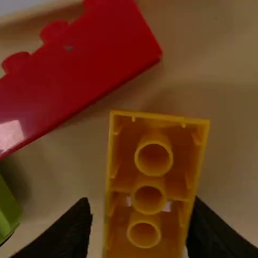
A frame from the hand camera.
* **the point at (197, 226) distance to camera:** 7.5 cm
* **point-to-point distance the point at (197, 226)–the red brick @ (84, 64):** 6.7 cm
* **the red brick @ (84, 64) distance to camera:** 6.2 cm
* **the point at (9, 40)–the point at (75, 117) distance:** 4.2 cm
* **the point at (75, 117) depth (from camera):** 9.9 cm
